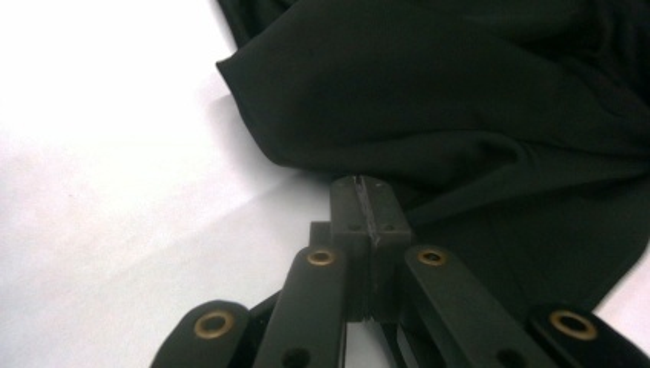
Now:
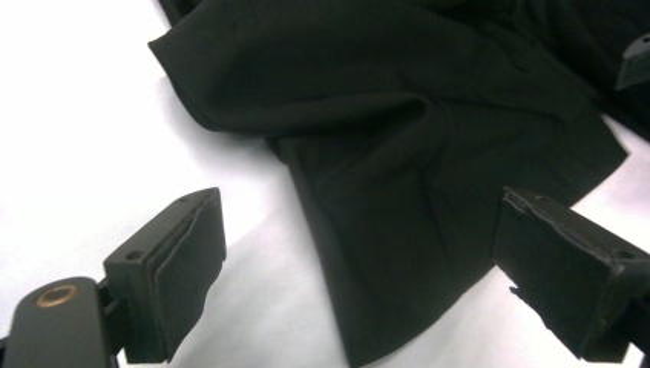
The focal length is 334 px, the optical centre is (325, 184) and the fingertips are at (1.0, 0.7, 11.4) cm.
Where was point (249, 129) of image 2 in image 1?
[319, 167]
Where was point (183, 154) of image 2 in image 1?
[242, 183]
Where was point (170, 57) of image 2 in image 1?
[240, 81]
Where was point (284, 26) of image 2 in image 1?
[362, 55]
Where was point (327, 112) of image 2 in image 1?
[401, 151]
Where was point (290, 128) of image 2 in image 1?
[364, 167]
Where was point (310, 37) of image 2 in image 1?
[388, 67]
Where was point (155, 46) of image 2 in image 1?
[224, 67]
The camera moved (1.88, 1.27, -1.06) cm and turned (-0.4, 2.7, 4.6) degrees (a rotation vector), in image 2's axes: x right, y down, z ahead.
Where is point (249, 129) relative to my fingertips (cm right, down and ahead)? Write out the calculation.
In image 1: (319, 167)
Lens distortion: small
Without the rotation = (319, 167) rotated by (0.4, -2.7, -4.6) degrees = (302, 166)
Shift in x = 302 - 249 = 53 px
Pixels from centre = 302 - 325 = -23 px
Depth = (focal length * move right - pixels from centre * move ahead) / shift = (334 * 1.88 - (-23) * (-1.06)) / 53 = (627.92 - 24.38) / 53 = 603.54 / 53 = 11.4 cm
Right of the camera = (x - centre x) * depth / focal length = (249 - 325) * 11.4 / 334 = -2.6 cm
Down from the camera = (y - centre y) * depth / focal length = (129 - 184) * 11.4 / 334 = -1.9 cm
Offset = (right, down, depth) - fingertips = (-2.6, -1.9, 11.4) - (1.0, 0.7, 11.4) = (-3.6, -2.6, 0.0) cm
Between the fingers? no
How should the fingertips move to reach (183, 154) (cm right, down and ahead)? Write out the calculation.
In image 1: (242, 183)
Lens distortion: small
Without the rotation = (242, 183) rotated by (0.4, -2.7, -4.6) degrees = (225, 188)
Shift in x = 225 - 183 = 42 px
Pixels from centre = 225 - 325 = -100 px
Depth = (focal length * move right - pixels from centre * move ahead) / shift = (334 * 1.88 - (-100) * (-1.06)) / 42 = (627.92 - 106) / 42 = 521.92 / 42 = 12.4 cm
Right of the camera = (x - centre x) * depth / focal length = (183 - 325) * 12.4 / 334 = -5.3 cm
Down from the camera = (y - centre y) * depth / focal length = (154 - 184) * 12.4 / 334 = -1.1 cm
Offset = (right, down, depth) - fingertips = (-5.3, -1.1, 12.4) - (1.0, 0.7, 11.4) = (-6.3, -1.8, 1.0) cm
Between the fingers? no
